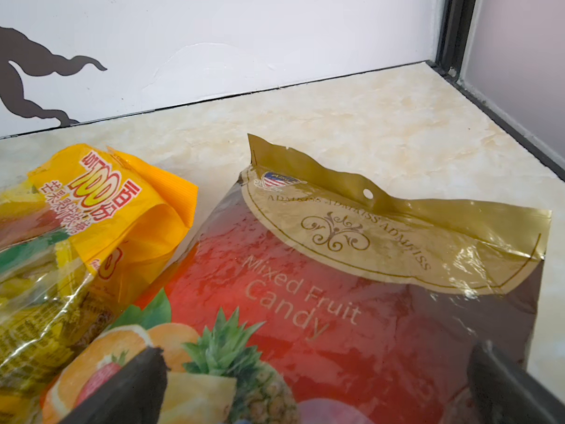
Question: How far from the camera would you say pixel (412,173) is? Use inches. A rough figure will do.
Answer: 11

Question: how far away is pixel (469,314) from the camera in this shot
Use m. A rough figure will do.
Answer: 0.14

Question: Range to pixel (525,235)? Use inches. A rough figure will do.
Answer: 7

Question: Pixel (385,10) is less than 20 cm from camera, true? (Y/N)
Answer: N

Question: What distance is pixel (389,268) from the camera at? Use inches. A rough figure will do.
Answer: 6

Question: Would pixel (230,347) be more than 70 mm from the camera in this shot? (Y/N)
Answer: Y

